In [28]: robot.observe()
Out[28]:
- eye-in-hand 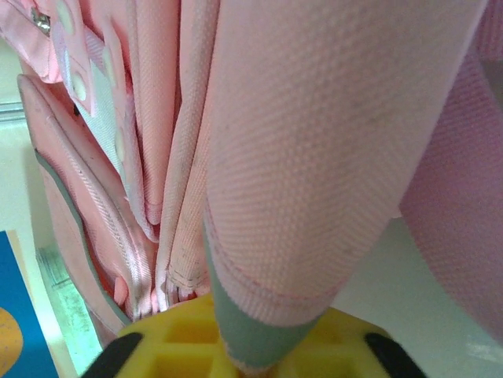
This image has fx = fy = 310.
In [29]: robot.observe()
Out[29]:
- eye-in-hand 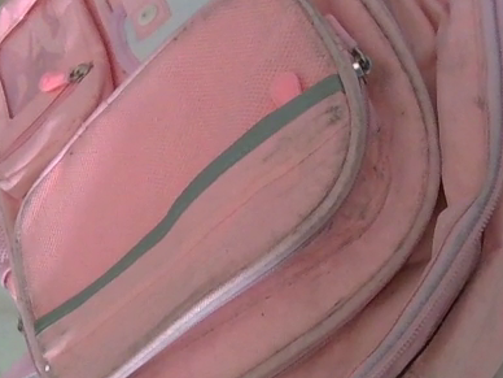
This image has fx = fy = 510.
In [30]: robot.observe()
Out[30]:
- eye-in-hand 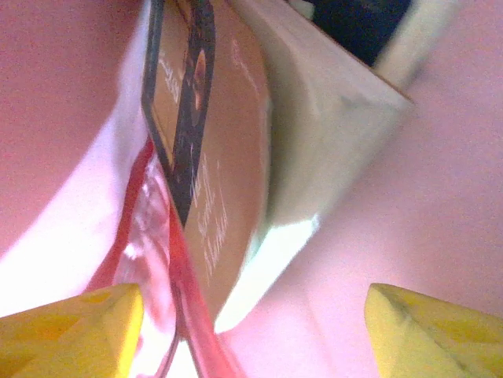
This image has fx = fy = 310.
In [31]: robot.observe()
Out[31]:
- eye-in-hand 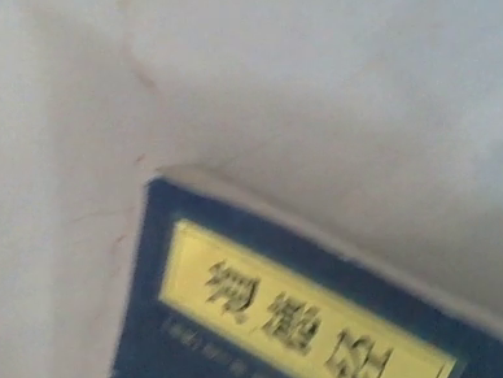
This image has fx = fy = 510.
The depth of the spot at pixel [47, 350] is 21.9cm.
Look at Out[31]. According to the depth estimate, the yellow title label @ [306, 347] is 14.6cm from the camera.
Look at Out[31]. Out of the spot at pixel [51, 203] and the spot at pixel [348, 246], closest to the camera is the spot at pixel [348, 246].
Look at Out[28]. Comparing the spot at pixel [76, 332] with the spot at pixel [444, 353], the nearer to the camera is the spot at pixel [444, 353].
